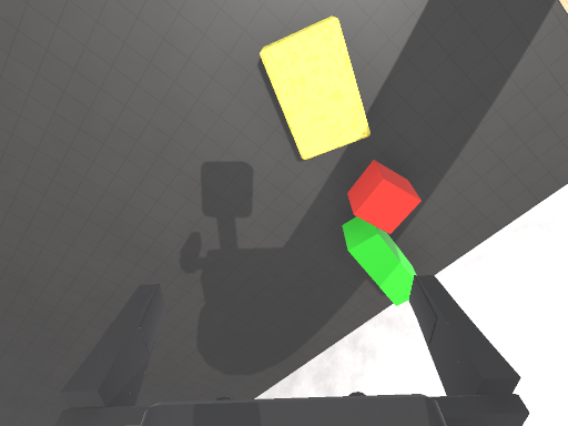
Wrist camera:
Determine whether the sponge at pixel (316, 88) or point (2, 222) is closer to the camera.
The sponge at pixel (316, 88).

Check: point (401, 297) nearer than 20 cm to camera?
No.

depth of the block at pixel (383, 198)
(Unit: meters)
Approx. 0.315 m.

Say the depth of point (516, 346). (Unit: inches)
Approx. 20.9 in.

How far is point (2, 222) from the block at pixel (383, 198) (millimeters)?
Approx. 424 mm.

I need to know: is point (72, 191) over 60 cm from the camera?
No.

